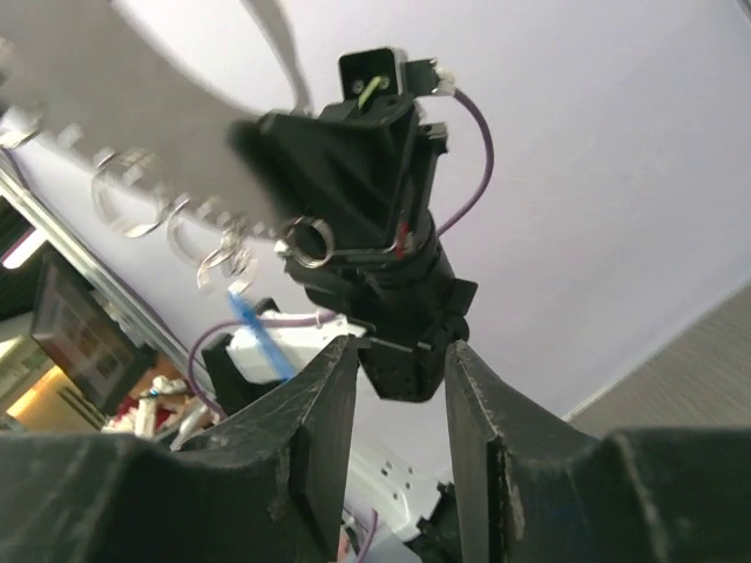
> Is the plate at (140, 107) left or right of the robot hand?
It's left for the plate at (140, 107).
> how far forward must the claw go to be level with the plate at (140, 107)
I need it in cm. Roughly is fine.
Around 6 cm to go.
